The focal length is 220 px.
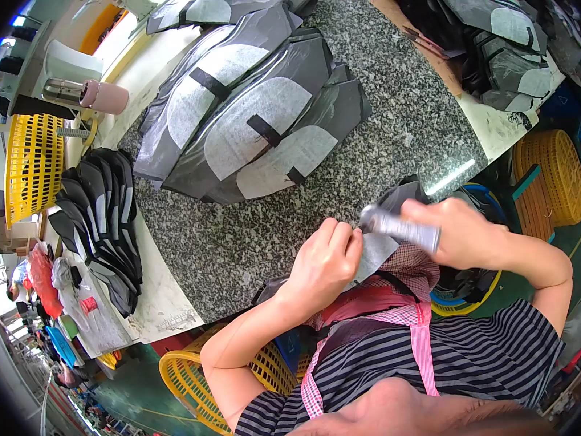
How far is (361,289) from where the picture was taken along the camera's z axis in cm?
42.6

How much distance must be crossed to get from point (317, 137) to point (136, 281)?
0.517 meters

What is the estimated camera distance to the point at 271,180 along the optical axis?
0.913 ft

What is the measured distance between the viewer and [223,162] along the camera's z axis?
243mm

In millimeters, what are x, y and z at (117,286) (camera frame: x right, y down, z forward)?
(-442, 176, 421)

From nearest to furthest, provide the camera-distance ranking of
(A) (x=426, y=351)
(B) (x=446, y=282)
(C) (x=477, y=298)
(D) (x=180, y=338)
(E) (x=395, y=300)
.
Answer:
(A) (x=426, y=351) < (E) (x=395, y=300) < (C) (x=477, y=298) < (B) (x=446, y=282) < (D) (x=180, y=338)

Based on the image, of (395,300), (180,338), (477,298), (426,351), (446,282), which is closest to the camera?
(426,351)

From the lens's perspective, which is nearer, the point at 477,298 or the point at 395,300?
the point at 395,300

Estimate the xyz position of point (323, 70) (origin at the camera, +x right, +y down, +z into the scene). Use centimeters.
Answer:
(4.1, -19.3, 24.3)

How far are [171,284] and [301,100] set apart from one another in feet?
1.421

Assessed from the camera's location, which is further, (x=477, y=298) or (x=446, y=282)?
(x=446, y=282)

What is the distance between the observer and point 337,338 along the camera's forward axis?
331mm

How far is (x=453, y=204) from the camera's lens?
203mm

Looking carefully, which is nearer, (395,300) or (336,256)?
(336,256)

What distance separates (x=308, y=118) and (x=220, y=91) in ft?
0.382

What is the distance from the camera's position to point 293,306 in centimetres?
25.6

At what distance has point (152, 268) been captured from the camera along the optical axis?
426 mm

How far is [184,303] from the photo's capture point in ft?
1.392

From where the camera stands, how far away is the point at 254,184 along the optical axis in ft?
0.950

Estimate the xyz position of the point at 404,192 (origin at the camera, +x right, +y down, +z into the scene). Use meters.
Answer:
(0.155, -0.035, 0.277)

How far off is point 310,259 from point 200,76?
23.8cm

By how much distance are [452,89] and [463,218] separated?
24.0cm

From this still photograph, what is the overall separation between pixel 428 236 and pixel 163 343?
1281 mm
